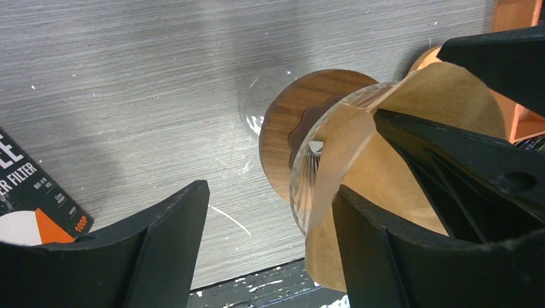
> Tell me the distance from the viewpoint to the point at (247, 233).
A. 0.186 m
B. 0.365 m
B.
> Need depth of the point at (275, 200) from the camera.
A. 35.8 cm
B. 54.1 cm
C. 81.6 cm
A.
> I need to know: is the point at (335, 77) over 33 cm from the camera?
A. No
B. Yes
A.
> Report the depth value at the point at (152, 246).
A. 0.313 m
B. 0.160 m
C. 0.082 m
C.
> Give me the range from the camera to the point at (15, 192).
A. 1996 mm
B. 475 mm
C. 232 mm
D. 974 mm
C.
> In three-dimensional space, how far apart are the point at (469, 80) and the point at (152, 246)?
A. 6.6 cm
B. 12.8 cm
B.
